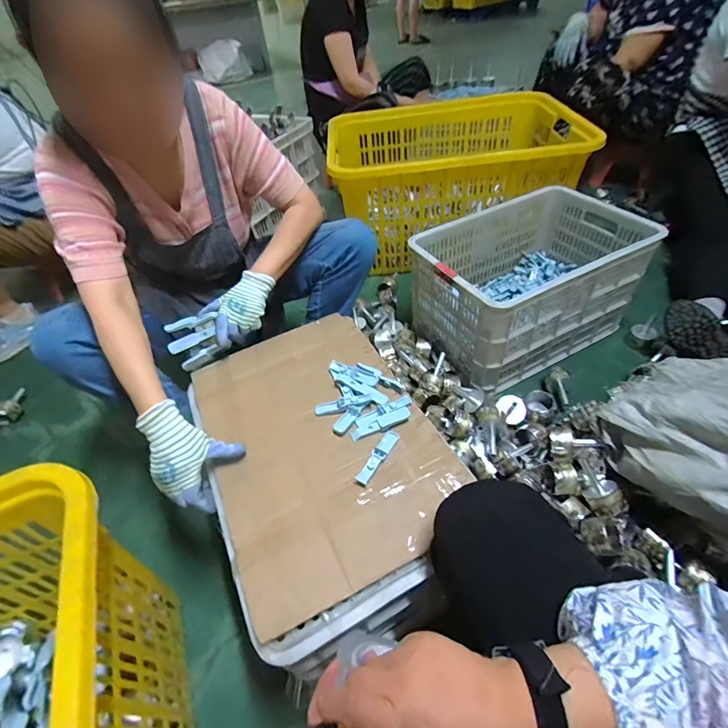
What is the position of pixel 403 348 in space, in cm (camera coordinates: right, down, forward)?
(10.8, -4.2, 108.6)

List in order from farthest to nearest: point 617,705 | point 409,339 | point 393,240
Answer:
1. point 393,240
2. point 409,339
3. point 617,705

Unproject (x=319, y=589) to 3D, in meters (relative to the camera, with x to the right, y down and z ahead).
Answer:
(-0.054, 0.278, 0.483)

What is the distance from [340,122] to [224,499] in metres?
1.502

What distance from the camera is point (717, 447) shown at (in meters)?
0.616

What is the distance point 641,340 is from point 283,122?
1.432m

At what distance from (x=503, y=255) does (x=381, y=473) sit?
92.2cm

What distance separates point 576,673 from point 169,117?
2.769 feet

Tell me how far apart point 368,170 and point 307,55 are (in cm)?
102.5

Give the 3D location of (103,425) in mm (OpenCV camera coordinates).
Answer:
(-713, 168, 1072)

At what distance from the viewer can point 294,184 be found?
825mm

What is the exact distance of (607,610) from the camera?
0.306m

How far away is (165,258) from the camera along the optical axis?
79.1cm

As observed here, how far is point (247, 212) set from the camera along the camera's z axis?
0.860 metres

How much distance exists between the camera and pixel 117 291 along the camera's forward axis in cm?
62.7

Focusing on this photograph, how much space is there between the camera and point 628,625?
0.290 m

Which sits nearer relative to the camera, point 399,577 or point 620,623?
point 620,623

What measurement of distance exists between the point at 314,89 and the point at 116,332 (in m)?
1.765

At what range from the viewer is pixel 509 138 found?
5.448 feet

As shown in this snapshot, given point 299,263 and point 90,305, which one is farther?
point 299,263

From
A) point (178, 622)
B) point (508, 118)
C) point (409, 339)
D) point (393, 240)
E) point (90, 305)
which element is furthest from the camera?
point (508, 118)

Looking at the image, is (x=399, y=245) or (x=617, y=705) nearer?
(x=617, y=705)

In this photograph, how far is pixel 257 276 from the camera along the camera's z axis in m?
0.783
